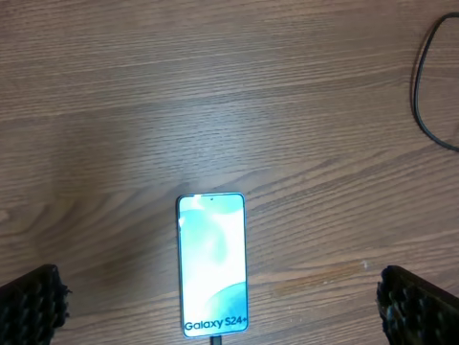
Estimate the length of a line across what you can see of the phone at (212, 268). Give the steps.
Real size: about 7.5 cm
Opposite edges: (179, 269), (246, 268)
Size in the image = sqrt((246 - 179)^2 + (269 - 268)^2) = 67 px
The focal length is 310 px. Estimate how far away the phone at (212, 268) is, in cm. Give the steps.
Distance = focal length * real size / size in the image = 310 * 7.5 / 67 = 34.7 cm
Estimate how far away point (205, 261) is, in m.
0.342
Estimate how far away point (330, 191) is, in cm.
38.0
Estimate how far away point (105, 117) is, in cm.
33.0
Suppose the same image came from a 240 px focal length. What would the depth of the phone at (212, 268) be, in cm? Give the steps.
Distance = focal length * real size / size in the image = 240 * 7.5 / 67 = 26.9 cm
